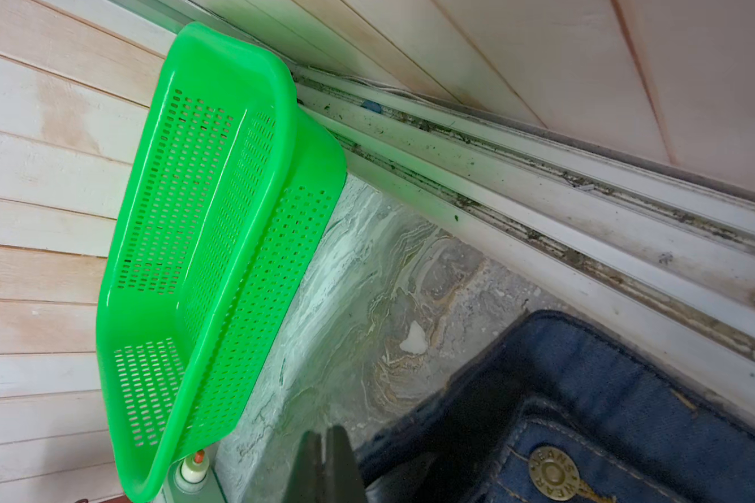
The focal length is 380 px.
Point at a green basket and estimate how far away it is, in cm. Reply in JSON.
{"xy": [237, 177], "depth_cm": 44.5}
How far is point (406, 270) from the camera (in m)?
0.27
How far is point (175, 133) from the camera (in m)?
0.41
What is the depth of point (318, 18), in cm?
25.3
